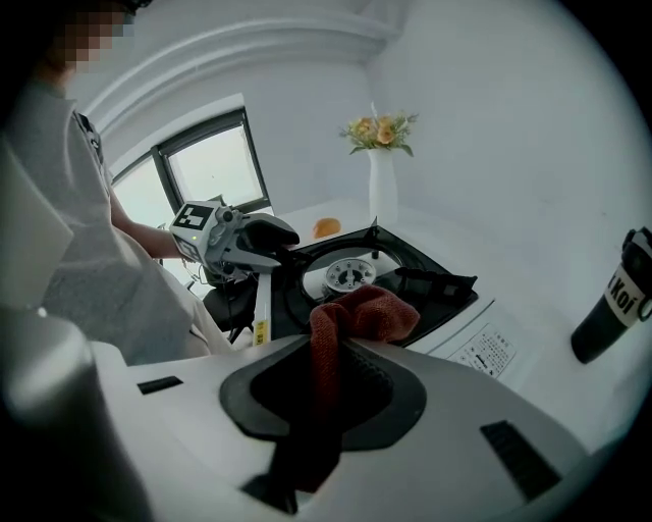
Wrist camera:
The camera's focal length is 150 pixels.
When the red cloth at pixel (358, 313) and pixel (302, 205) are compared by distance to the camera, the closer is the red cloth at pixel (358, 313).
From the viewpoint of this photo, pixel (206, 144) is 98.4 centimetres away.
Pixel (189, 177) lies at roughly 108.7 centimetres from the camera.
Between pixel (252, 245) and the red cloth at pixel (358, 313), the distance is 22.8 centimetres.
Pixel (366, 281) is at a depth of 18.5 centimetres.
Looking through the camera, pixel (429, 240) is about 37.8 centimetres away.
